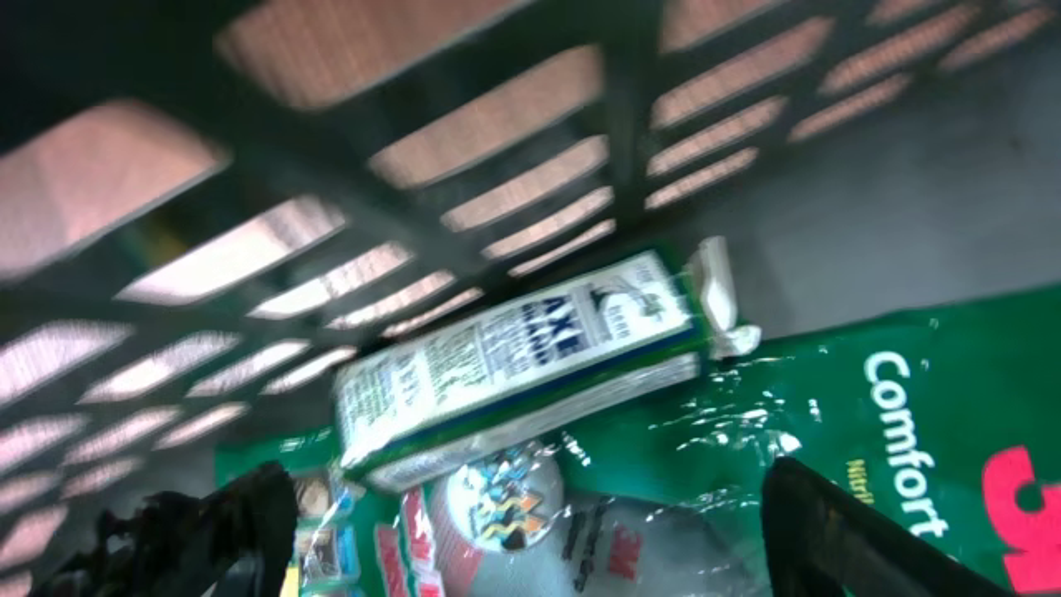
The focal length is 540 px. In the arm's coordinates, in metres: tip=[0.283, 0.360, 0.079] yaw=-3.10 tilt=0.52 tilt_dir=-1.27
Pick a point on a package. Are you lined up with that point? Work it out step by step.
Package: at (591, 342)
Where the gripper would land: (554, 437)
Gap right in the picture: about 0.010 m
Gap up in the picture: about 0.026 m
Picture right, in the arm's axes = (cos(yaw), sin(yaw)) = (cos(-3.10), sin(-3.10)) = (-0.999, -0.042)
Picture up, in the arm's axes = (-sin(yaw), cos(yaw)) = (0.042, -0.999)
Move = gap right * picture right + gap up * picture up = 0.010 * (-0.999, -0.042) + 0.026 * (0.042, -0.999) = (-0.009, -0.026) m
Target = tip + move = (0.283, 0.360) + (-0.009, -0.026) = (0.274, 0.334) m
Distance to move = sqrt((-0.009)^2 + (-0.026)^2) = 0.028 m
Lined up (within 0.02 m)? 0.028 >= 0.02, so no
